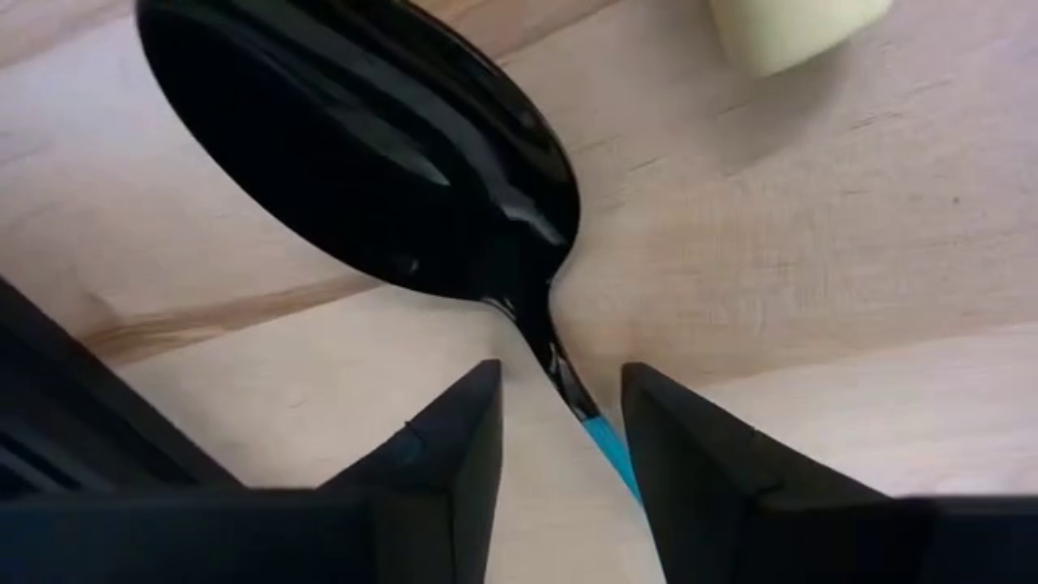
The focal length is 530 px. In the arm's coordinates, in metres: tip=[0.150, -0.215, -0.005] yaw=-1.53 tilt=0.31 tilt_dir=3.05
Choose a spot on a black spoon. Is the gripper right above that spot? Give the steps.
Black spoon: pixel (380, 137)
Going straight down, the gripper lands at: (571, 387)
Error right in the picture ≈ -0.030 m
Error up in the picture ≈ 0.054 m
Picture right, in the arm's axes = (cos(yaw), sin(yaw)) = (cos(-1.53), sin(-1.53)) = (0.041, -0.999)
Picture up, in the arm's axes = (-sin(yaw), cos(yaw)) = (0.999, 0.041)
Move = error right · picture right + error up · picture up = -0.030 · (0.041, -0.999) + 0.054 · (0.999, 0.041) = (0.053, 0.032) m
Target = tip + move = (0.150, -0.215) + (0.053, 0.032) = (0.203, -0.183) m
Distance to move = √(0.053² + 0.032²) = 0.062 m
Lined up (within 0.02 m)? 0.062 ≥ 0.02, so no
